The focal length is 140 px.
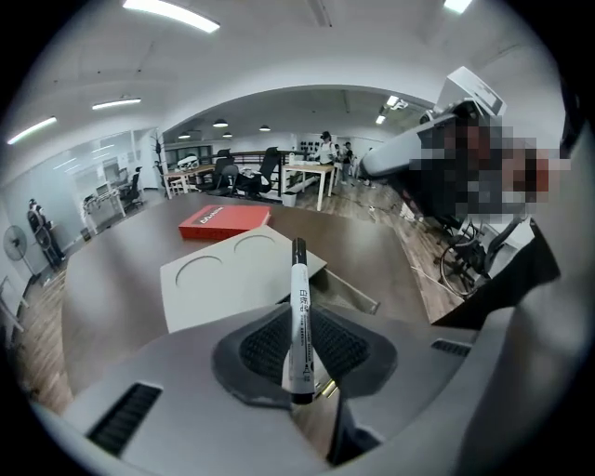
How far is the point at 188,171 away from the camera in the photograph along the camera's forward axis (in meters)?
2.184

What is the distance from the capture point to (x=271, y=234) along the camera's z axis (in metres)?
0.291

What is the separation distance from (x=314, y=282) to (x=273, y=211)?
357 millimetres

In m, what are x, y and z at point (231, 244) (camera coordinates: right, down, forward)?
(-0.128, 0.013, 0.255)

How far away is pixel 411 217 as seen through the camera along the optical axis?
2.697 m

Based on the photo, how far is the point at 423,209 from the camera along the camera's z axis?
130mm

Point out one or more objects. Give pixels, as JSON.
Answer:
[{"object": "marker", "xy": [298, 271]}]

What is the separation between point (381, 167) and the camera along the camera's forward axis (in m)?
0.106

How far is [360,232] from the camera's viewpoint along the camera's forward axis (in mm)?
425

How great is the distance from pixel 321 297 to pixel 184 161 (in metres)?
3.390

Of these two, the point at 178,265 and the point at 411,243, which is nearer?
the point at 178,265

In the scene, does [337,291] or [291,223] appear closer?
[337,291]

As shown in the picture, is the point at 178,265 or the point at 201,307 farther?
the point at 178,265

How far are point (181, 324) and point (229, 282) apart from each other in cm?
8.3

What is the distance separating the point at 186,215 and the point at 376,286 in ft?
2.227

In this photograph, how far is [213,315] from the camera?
139 millimetres

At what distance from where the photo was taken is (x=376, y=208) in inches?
117.73

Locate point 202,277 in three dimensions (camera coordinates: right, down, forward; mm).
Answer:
(-144, 61, 184)
